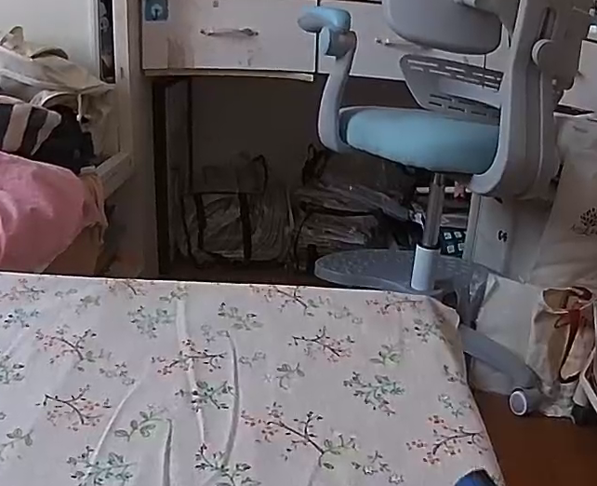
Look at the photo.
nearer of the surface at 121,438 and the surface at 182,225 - the surface at 121,438
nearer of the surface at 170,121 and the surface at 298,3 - the surface at 298,3
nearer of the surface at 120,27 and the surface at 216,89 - the surface at 120,27
